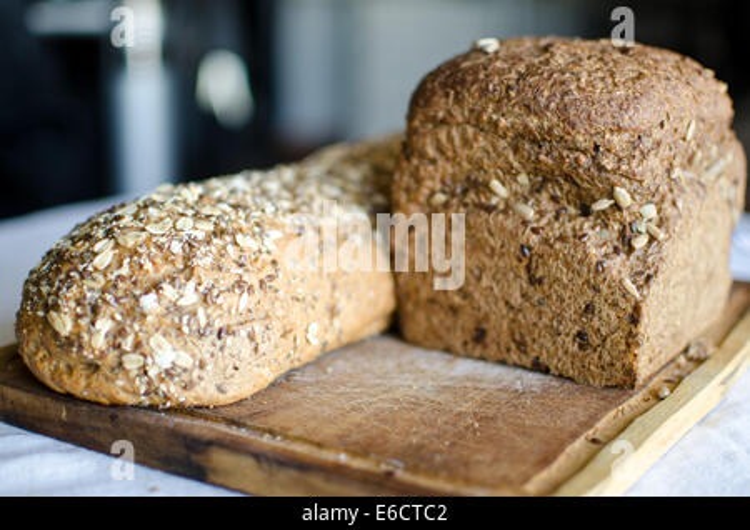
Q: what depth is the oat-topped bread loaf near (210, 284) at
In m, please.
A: 0.468 meters
